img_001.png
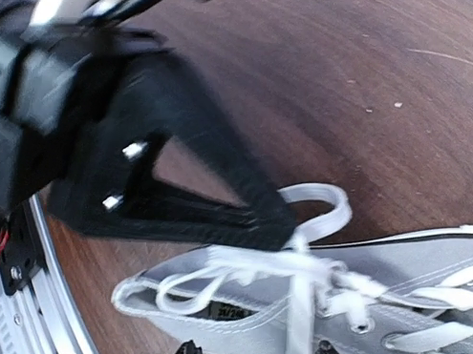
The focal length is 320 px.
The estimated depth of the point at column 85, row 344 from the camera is 0.218 m.
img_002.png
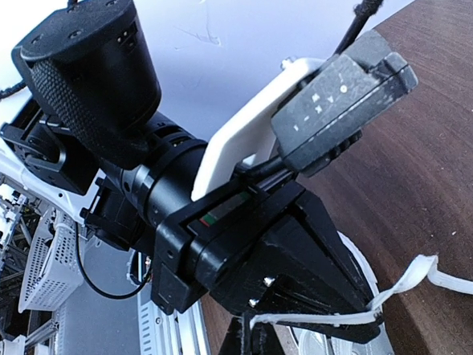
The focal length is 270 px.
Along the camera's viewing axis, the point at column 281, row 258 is 0.104 m out.
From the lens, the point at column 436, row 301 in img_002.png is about 0.168 m away.
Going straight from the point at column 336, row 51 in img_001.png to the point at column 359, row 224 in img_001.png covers 0.137 m.
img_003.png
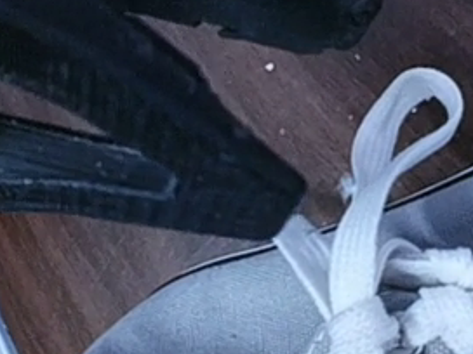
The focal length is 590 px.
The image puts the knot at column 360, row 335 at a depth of 0.097 m.
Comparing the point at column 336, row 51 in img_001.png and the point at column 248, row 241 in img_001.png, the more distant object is the point at column 336, row 51 in img_001.png.
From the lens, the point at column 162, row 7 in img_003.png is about 0.120 m away.
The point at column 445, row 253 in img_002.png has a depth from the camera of 0.183 m.
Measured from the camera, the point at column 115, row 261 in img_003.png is 0.223 m away.
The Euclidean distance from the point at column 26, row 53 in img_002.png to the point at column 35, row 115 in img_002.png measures 0.108 m.
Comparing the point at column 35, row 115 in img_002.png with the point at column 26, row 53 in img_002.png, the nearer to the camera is the point at column 26, row 53 in img_002.png.
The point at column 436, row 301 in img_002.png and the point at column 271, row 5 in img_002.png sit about 0.486 m from each other.
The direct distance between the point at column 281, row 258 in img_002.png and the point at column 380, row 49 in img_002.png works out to 0.083 m.
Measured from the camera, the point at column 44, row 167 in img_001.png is 0.081 m away.
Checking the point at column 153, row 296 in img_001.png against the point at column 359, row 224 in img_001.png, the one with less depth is the point at column 153, row 296 in img_001.png.
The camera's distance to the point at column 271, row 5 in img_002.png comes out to 0.414 m.
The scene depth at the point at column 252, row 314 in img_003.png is 0.140 m.
